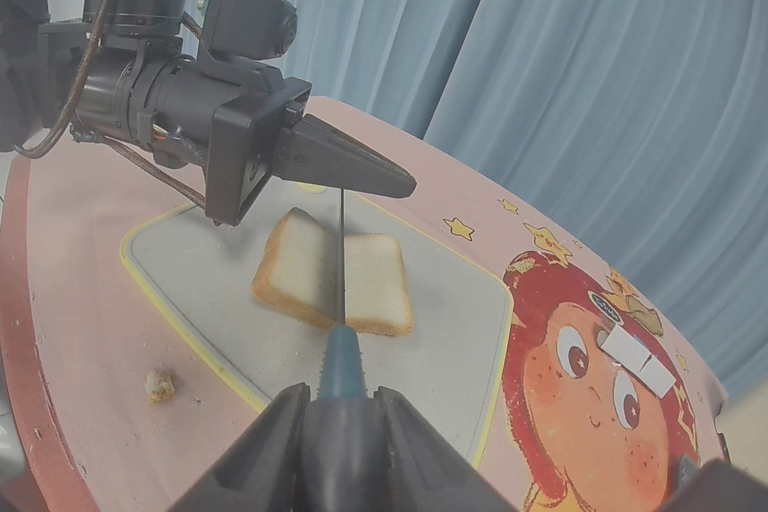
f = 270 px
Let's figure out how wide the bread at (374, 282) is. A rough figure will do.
The bread at (374, 282) has a width of 38 millimetres.

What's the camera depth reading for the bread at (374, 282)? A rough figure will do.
From the viewpoint of this photo, the bread at (374, 282) is 164 millimetres away.

